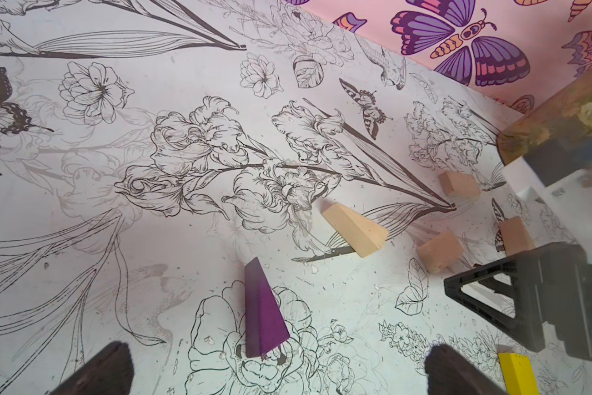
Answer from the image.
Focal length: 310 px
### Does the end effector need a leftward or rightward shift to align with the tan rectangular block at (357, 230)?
right

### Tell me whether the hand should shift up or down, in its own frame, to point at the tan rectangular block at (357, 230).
down

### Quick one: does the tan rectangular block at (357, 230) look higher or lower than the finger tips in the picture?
higher

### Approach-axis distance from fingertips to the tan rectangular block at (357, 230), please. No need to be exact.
18cm

